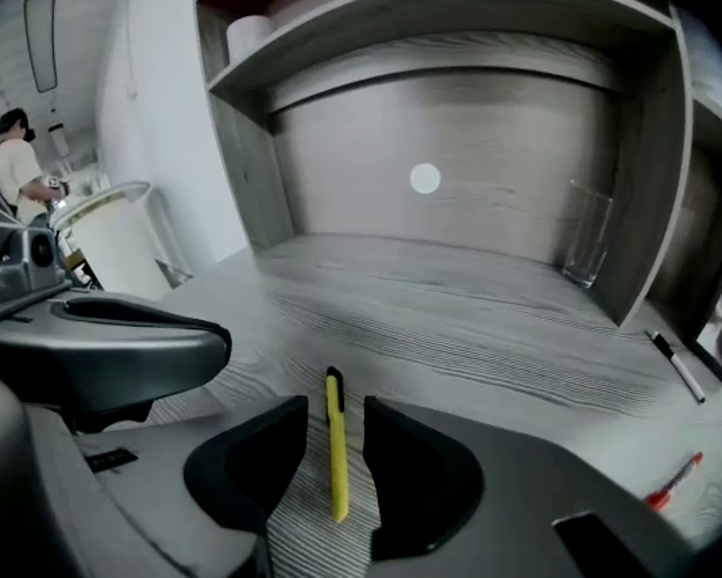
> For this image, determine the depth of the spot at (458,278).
About 0.256 metres.
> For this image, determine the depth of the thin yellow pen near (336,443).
About 0.103 metres.
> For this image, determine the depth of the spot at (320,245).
About 0.386 metres.
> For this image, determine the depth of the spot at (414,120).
About 0.260 metres.
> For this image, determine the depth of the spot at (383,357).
About 0.168 metres.
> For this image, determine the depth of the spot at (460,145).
About 0.256 metres.
